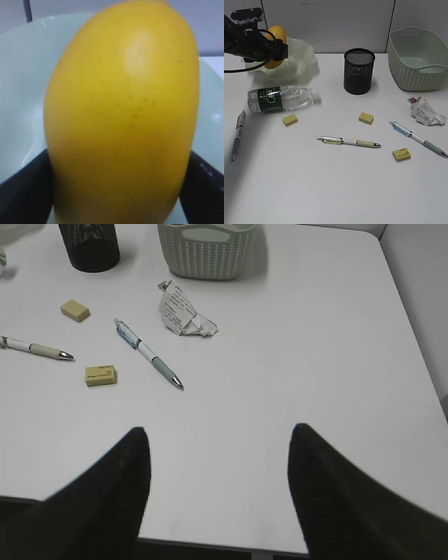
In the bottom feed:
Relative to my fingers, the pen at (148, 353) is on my left.
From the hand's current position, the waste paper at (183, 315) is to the left.
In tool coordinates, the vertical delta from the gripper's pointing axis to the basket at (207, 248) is 1.6 inches up.
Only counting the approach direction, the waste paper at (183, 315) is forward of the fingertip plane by 13.6 inches.
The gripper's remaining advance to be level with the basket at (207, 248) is 16.3 inches.
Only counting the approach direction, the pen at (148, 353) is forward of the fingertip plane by 12.0 inches.
